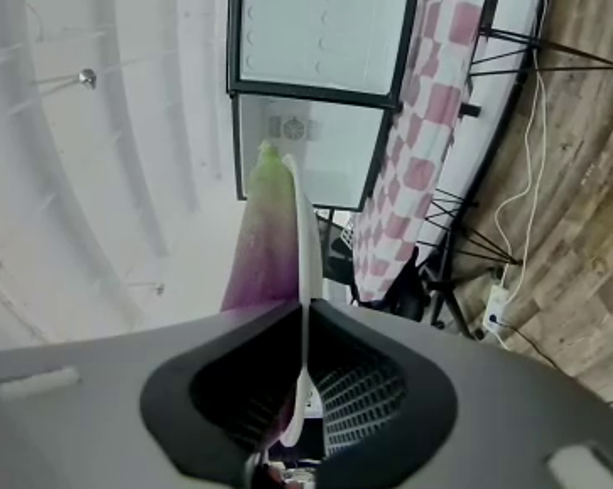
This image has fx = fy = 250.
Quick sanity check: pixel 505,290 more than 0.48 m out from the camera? Yes.
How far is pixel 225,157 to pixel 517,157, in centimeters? Approximately 532.6 cm.
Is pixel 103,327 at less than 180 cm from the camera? No.
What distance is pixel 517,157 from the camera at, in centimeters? Approximately 96.6 cm.
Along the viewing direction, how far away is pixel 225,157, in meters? Approximately 5.229 m.
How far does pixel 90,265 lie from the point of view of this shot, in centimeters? Approximately 289.9 cm.
